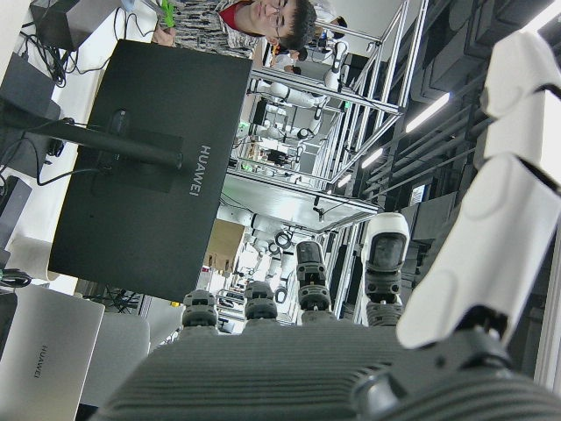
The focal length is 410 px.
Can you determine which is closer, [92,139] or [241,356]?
[241,356]

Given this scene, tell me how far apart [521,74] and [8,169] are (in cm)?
87.3

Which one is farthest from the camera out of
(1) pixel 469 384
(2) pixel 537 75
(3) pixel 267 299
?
(3) pixel 267 299

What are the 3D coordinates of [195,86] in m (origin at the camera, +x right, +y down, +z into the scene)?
(-0.180, -0.264, 0.846)

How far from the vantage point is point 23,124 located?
0.71 metres

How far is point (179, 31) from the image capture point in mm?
1522

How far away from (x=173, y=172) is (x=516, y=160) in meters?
0.77

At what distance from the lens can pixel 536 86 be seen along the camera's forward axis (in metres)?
0.10

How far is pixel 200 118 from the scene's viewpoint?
83.0 cm

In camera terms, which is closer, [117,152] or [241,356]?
[241,356]

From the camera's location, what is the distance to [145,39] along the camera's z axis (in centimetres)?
121.4

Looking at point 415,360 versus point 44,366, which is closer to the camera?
point 415,360

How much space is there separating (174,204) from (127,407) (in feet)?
2.40

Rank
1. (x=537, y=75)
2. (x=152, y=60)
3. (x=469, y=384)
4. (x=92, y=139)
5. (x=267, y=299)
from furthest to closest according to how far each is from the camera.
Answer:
(x=152, y=60) > (x=92, y=139) > (x=267, y=299) > (x=537, y=75) > (x=469, y=384)

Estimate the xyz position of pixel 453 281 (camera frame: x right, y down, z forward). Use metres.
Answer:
(0.040, 0.016, 0.094)

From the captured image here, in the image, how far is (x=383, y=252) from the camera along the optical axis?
0.20m

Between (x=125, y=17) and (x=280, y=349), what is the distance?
1.16m

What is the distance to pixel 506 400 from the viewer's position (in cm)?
7.9

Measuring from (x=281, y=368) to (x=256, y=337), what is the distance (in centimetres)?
1.5

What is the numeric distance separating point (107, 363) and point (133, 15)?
3.919 ft

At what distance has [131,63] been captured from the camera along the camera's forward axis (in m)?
0.87

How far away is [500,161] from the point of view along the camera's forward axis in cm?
9.8

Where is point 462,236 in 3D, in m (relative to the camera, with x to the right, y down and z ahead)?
(0.043, 0.005, 0.097)
